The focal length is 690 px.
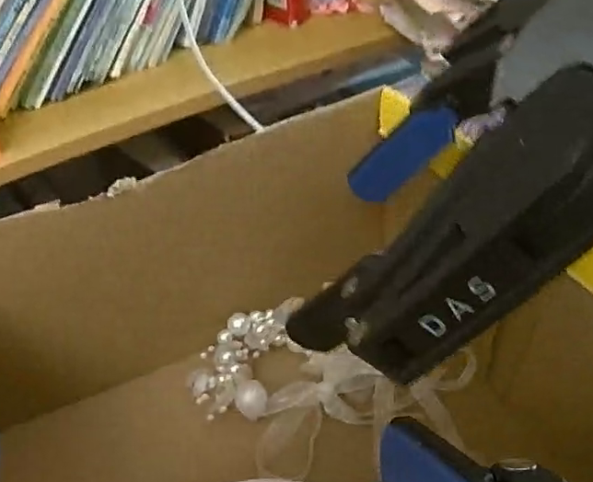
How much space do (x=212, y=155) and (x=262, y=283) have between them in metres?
0.079

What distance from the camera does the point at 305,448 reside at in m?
0.302

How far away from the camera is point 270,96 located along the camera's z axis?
23.52 inches

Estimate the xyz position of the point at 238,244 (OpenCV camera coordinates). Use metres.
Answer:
(-0.027, 0.002, 0.323)

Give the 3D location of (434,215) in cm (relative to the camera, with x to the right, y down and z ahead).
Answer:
(3.4, -0.6, 16.6)

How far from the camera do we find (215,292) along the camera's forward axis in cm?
33.2

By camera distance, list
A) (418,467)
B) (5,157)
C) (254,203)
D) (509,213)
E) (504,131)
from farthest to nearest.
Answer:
1. (5,157)
2. (254,203)
3. (504,131)
4. (509,213)
5. (418,467)

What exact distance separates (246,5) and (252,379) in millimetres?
370

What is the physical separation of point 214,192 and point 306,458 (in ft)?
0.411

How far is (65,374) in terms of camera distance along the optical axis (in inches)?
12.36

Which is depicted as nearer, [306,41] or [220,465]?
[220,465]

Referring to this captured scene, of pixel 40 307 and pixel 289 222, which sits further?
pixel 289 222

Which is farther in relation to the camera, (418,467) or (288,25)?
(288,25)

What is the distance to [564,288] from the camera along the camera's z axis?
0.839 ft

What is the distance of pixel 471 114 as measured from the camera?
239 millimetres

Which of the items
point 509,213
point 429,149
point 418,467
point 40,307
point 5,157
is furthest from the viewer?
point 5,157

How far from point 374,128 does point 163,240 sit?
0.380 ft

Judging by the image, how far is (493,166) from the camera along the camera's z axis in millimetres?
158

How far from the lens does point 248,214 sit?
0.317 metres

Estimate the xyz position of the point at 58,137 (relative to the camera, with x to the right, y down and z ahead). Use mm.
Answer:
(-169, -76, 470)

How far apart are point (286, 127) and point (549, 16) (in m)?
0.153

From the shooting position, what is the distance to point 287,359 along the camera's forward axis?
0.337 metres

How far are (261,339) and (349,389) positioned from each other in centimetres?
5.2
